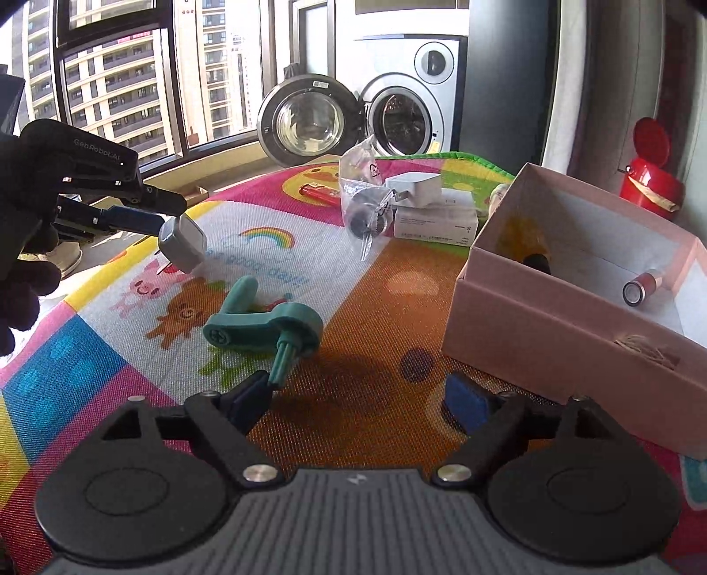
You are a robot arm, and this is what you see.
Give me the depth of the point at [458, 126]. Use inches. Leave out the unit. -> 45
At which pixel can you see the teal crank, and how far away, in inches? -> [265, 327], 6 inches
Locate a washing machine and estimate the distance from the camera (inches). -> [411, 102], 50 inches
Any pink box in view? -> yes
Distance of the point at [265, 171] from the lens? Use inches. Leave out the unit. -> 80
